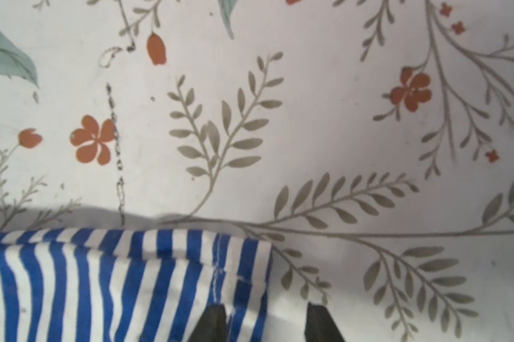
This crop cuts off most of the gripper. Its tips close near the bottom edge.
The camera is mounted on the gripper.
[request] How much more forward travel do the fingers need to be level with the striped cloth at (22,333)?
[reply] 15 millimeters
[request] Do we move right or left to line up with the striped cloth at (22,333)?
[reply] left
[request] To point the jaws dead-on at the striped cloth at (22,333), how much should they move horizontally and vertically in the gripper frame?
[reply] 87 millimeters left and 24 millimeters down
